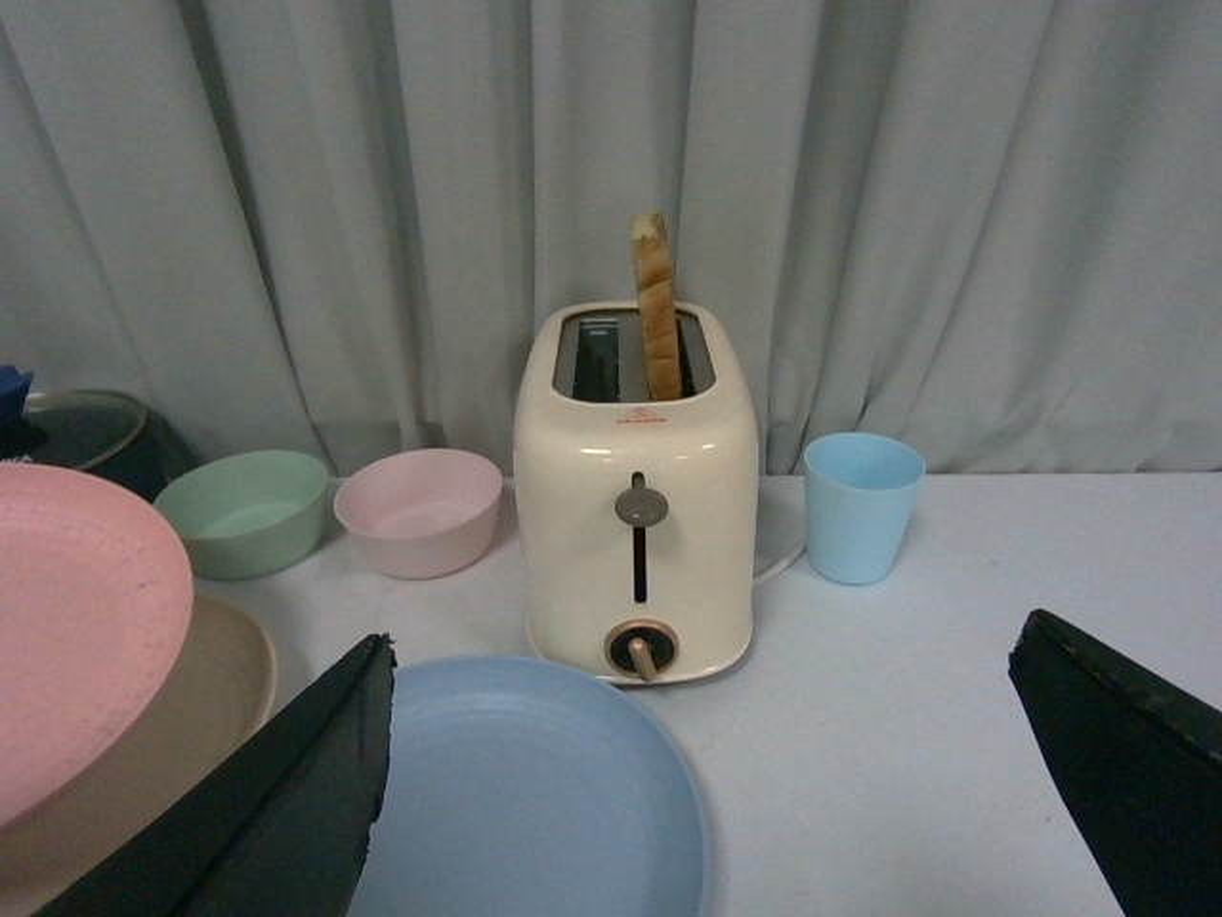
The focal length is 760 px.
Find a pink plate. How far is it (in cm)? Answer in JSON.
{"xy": [96, 572], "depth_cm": 36.7}
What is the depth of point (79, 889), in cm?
5.9
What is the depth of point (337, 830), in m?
0.080
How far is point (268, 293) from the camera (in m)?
0.533
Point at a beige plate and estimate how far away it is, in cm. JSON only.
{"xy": [214, 698], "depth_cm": 41.5}
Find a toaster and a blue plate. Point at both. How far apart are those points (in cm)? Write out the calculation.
Toaster: at (638, 488), depth ≈ 34.5 cm
Blue plate: at (541, 797), depth ≈ 36.6 cm
Difference in the image plane ≈ 15.7 cm
Depth difference = 36.6 − 34.5 = 2.1 cm
Total distance = √(difference in the image plane² + depth difference²) = √(15.7² + 2.1²) = 15.8 cm
